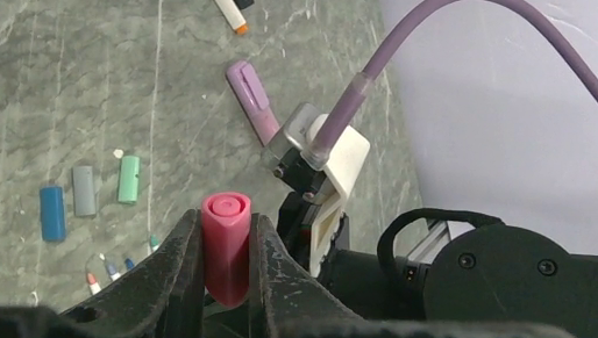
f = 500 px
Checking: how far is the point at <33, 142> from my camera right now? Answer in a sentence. Looking through the camera, the point at <33, 142> is about 279 millimeters away.
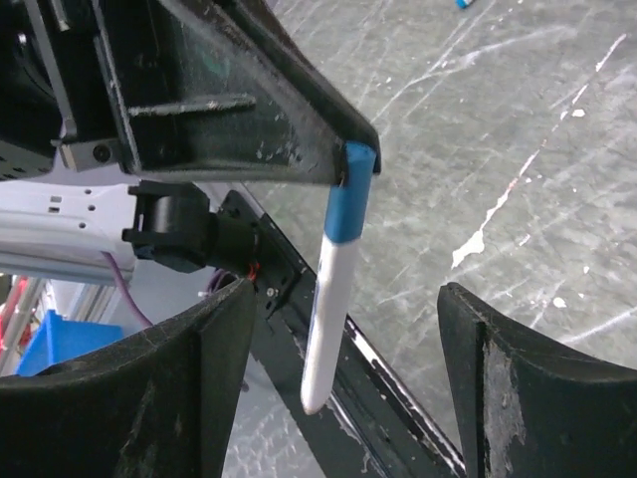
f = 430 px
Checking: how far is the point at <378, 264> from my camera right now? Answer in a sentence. Looking through the camera, the point at <378, 264> is about 408 millimeters away.
